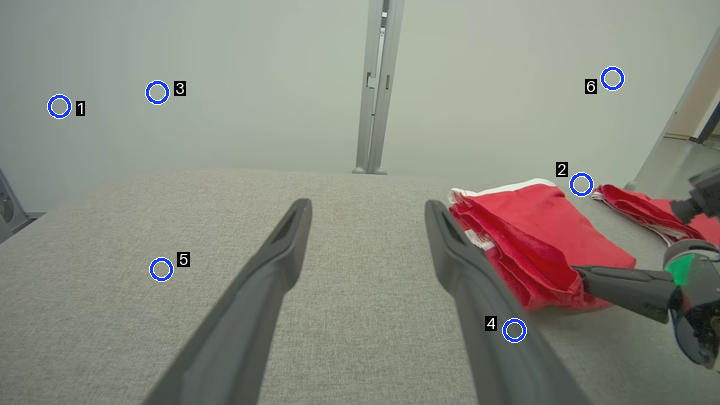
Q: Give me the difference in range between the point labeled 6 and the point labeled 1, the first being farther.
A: 11.0 centimeters
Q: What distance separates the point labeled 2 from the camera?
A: 93.7 centimeters
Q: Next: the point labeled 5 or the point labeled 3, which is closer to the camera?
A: The point labeled 5
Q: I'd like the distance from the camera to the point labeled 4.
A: 6.1 centimeters
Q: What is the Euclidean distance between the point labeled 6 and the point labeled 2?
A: 35.1 centimeters
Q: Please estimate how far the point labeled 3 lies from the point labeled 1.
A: 26.1 centimeters
